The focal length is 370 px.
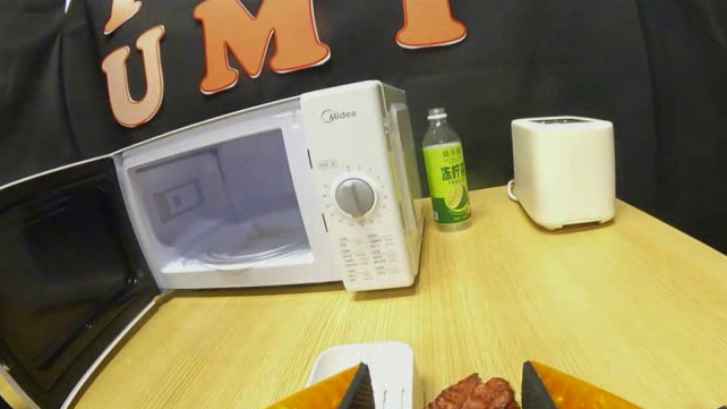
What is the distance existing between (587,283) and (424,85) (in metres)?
0.602

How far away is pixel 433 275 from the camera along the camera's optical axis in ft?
1.439

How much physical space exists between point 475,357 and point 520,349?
0.040 m

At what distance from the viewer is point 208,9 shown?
766 millimetres

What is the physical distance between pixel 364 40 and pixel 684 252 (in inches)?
30.33

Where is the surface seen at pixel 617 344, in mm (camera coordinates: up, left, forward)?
(-133, -200, 216)

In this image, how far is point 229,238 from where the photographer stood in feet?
2.024

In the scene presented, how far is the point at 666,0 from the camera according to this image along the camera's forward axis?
473mm

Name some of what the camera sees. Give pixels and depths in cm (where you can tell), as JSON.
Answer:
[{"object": "door", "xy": [37, 282]}, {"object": "green-labelled bottle", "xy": [447, 173], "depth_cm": 54.7}, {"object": "white microwave", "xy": [355, 185], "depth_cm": 36.2}, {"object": "white tray", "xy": [382, 366], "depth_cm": 25.3}, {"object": "wooden table", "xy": [643, 305], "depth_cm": 24.9}, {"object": "white toaster", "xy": [565, 168], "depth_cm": 42.4}]

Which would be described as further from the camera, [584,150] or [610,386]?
[584,150]

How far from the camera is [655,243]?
0.346 m

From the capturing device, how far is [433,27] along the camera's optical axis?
27.88 inches

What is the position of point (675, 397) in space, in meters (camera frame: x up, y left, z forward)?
(-0.153, -0.200, 0.138)

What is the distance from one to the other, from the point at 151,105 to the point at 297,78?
46.6 cm

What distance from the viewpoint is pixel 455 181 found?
55.2 cm

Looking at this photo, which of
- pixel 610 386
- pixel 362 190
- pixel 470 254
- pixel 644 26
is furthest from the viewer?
pixel 644 26

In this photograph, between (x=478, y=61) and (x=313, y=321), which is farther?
(x=478, y=61)

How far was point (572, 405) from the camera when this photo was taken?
8.7 centimetres
